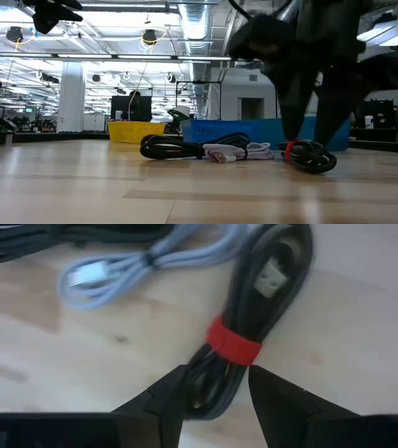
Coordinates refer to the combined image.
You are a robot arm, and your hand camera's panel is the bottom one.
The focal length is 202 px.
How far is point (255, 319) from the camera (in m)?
0.110
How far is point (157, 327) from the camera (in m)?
0.139
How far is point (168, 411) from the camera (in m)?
0.065
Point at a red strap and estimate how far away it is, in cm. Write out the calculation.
Location: (217, 339)
Endpoints: (209, 327), (254, 360)
Apparent span = √((254 - 209)² + (360 - 327)²) = 56 px
Real span ≈ 3.1 cm
Distance from the camera = focal length × real span / apparent span = 202 × 3.1 / 56 = 11.2 cm
